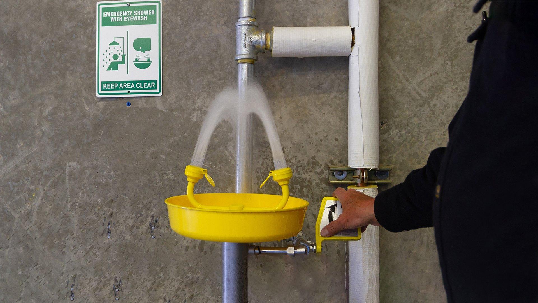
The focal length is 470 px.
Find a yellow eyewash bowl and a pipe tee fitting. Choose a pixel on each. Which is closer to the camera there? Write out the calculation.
Yellow eyewash bowl: at (236, 212), depth ≈ 81.6 cm
Pipe tee fitting: at (248, 40), depth ≈ 106.5 cm
Compare the depths: 81.6 < 106.5
Closer: yellow eyewash bowl
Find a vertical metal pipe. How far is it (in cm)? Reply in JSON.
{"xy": [243, 132], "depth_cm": 106.6}
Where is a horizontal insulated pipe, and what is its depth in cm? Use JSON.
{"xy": [311, 41], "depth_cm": 105.8}
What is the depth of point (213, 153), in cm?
115.8
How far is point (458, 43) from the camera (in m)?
1.122
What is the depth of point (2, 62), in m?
1.219
